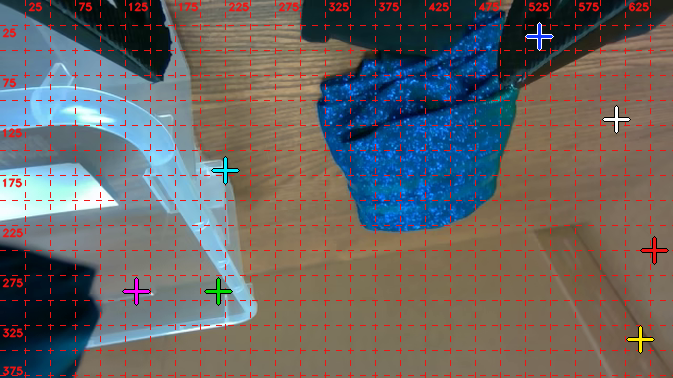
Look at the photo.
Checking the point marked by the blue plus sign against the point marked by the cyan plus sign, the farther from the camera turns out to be the point marked by the cyan plus sign.
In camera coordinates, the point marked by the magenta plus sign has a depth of 32.8 cm.
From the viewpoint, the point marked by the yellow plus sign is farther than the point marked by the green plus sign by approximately 20.4 cm.
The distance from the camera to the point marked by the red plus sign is 53.5 cm.
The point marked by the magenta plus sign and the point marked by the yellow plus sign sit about 72.1 cm from each other.
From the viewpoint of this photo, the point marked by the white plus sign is 39.8 cm away.
